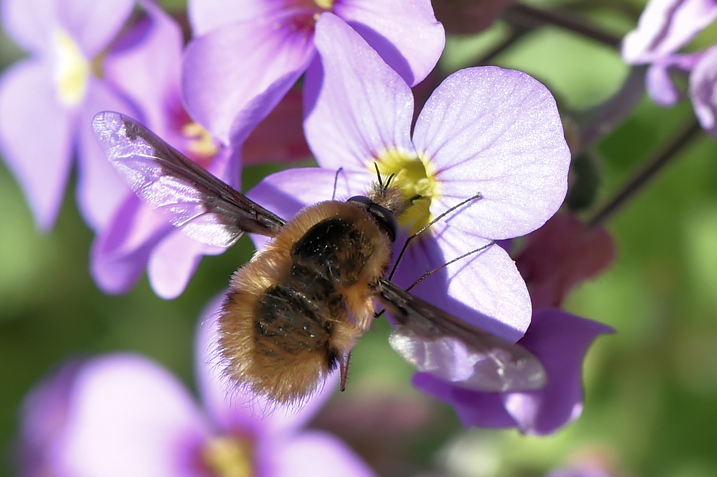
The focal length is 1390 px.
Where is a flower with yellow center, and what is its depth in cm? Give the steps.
Location: (437, 171)
Edge pixels: (316, 45), (529, 297)
Apparent size = sqrt((529 - 316)^2 + (297 - 45)^2) = 330 px
Real size: about 1.5 cm
Distance from the camera = focal length * real size / apparent size = 1390 * 1.5 / 330 = 6.3 cm
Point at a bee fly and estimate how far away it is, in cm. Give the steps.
Location: (307, 280)
Edge pixels: (92, 126), (537, 387)
Apparent size = sqrt((537 - 92)^2 + (387 - 126)^2) = 516 px
Real size: about 2.4 cm
Distance from the camera = focal length * real size / apparent size = 1390 * 2.4 / 516 = 6.5 cm
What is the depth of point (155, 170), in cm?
7.0
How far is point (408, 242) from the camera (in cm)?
6.8
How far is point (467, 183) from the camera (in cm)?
6.5
